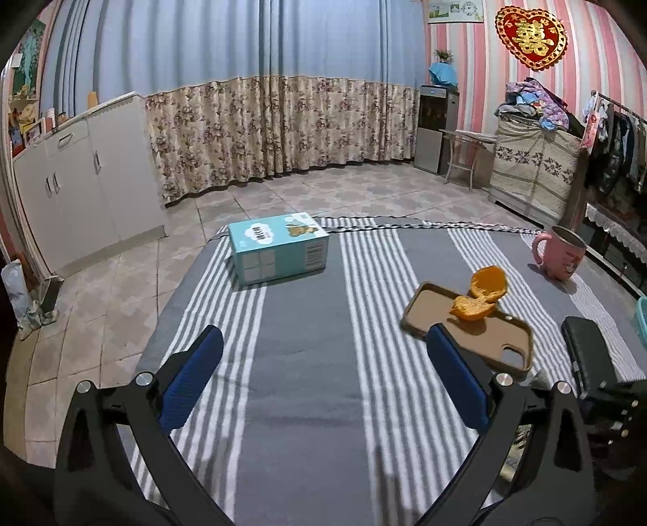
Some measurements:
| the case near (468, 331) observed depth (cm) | 21.0 |
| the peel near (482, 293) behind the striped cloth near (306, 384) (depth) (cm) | 6.1 |
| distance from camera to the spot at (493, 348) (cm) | 19.0 |
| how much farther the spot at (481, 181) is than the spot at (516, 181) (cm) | 58.6 |
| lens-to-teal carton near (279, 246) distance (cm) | 26.2 |
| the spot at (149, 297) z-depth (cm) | 90.9 |
